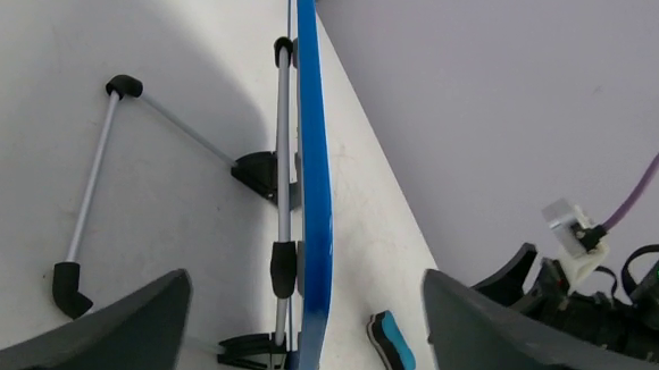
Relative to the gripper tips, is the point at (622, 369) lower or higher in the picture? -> lower
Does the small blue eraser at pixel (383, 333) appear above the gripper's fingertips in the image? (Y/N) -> N
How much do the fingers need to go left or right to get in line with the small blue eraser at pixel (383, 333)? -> right 7.3 centimeters
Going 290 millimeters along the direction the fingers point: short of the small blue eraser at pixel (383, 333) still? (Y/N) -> N
